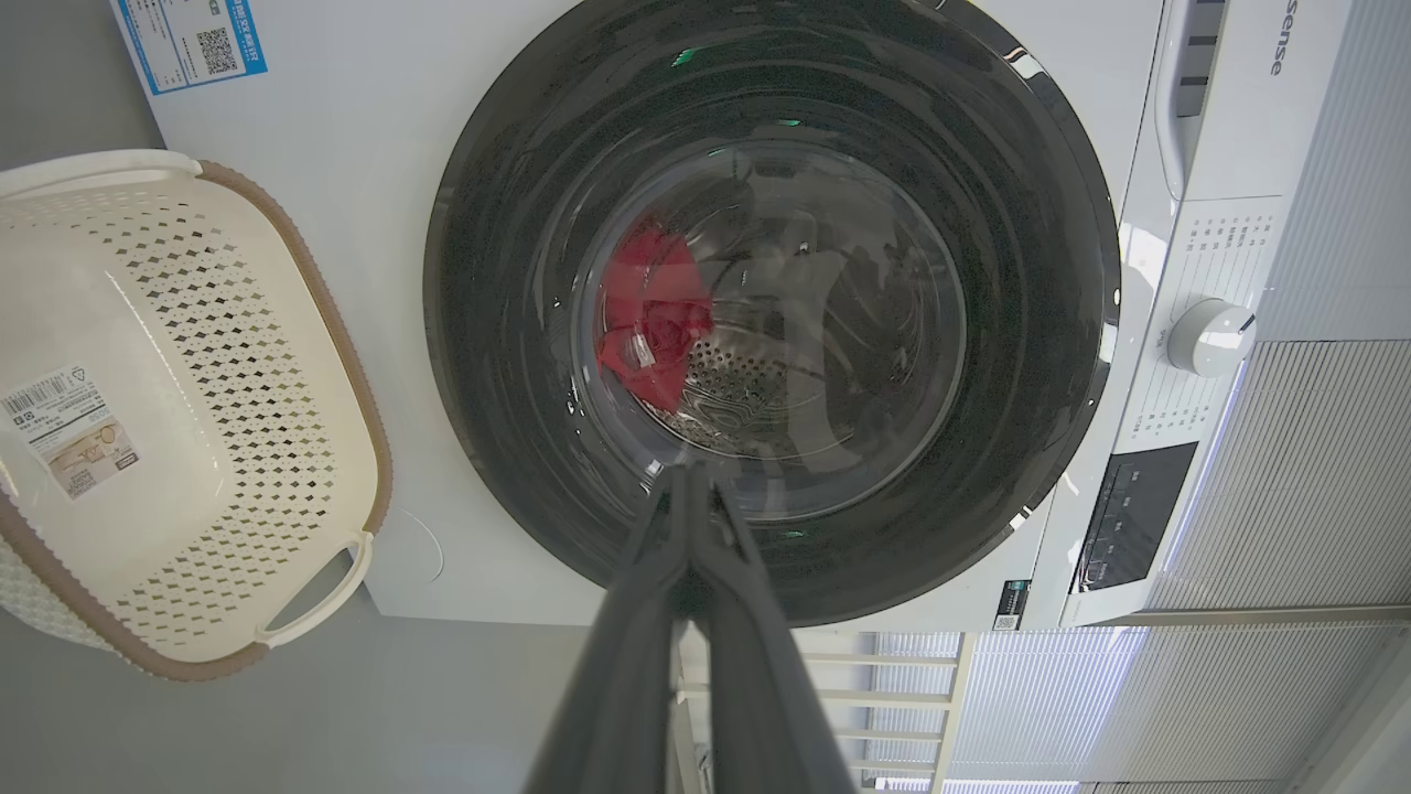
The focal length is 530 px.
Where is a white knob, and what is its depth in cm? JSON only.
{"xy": [1213, 334], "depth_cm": 34.6}
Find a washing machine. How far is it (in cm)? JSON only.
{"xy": [982, 213], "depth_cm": 31.9}
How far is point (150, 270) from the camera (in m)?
0.354
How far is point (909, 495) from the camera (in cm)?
40.5
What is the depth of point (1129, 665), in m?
1.342
